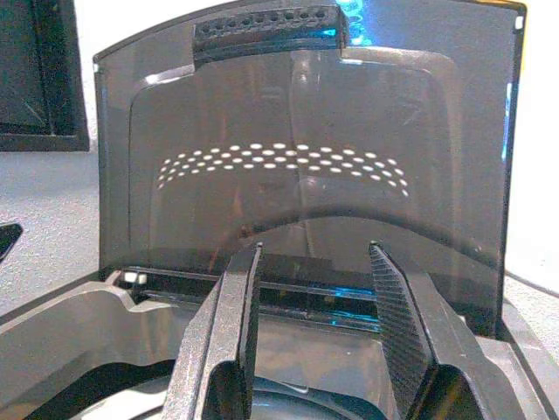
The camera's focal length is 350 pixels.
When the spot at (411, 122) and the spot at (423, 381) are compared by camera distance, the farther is the spot at (411, 122).
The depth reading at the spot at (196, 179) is 40.9cm.
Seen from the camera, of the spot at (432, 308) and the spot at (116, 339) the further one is the spot at (116, 339).
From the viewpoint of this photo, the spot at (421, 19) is 31.4cm away.
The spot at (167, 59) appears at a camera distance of 40.9cm.
